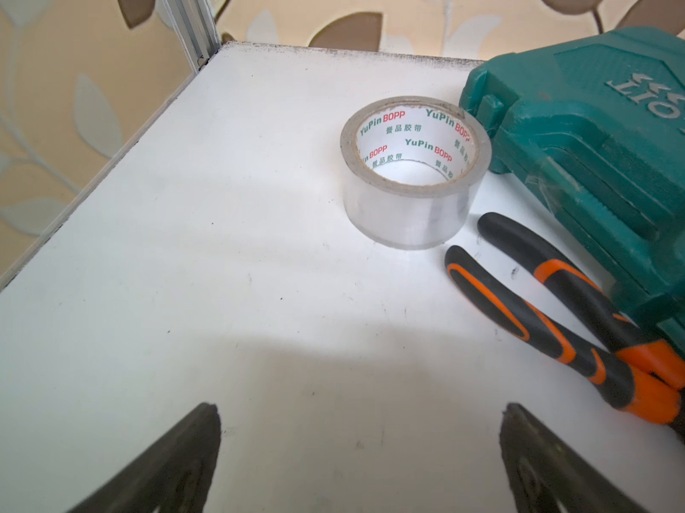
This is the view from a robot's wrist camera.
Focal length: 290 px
Distance from camera: which is greater, the pliers at (590, 303) or the point at (602, 145)?
(A) the pliers at (590, 303) (B) the point at (602, 145)
=> (B)
Distance from camera: which is greater, the green case at (644, 178) or the point at (60, 101)?
(A) the green case at (644, 178) (B) the point at (60, 101)
=> (B)
Distance from camera: which is greater, the point at (338, 405) or the point at (63, 315)?
(A) the point at (63, 315) (B) the point at (338, 405)
=> (A)
